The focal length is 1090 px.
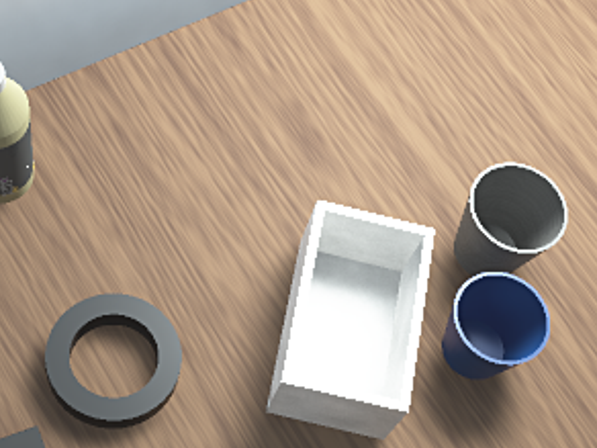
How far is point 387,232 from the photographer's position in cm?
97.5

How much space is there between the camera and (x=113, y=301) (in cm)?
94.4

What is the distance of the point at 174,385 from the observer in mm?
922

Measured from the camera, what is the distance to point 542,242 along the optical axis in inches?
39.91

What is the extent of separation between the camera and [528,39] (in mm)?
1196

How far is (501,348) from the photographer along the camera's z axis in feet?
3.33

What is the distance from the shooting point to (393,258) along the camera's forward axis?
1.01m

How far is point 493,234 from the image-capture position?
1070mm

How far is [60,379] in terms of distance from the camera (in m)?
0.90
